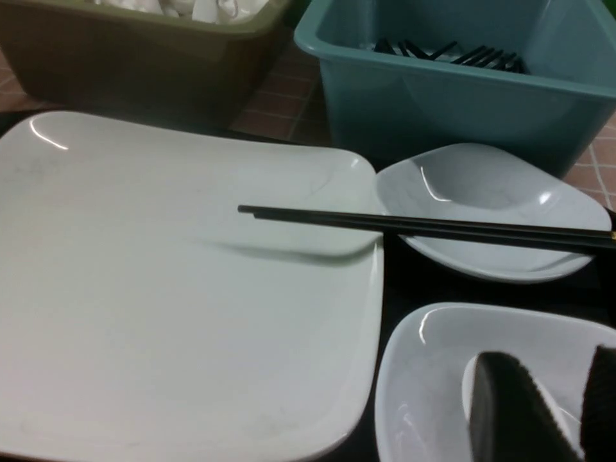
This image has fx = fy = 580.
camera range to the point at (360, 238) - 14.0 in.
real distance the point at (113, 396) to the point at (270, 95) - 12.6 in.
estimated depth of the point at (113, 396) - 10.4 in.
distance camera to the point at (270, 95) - 20.3 in.
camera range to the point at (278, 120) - 19.0 in.
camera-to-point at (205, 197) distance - 14.9 in.
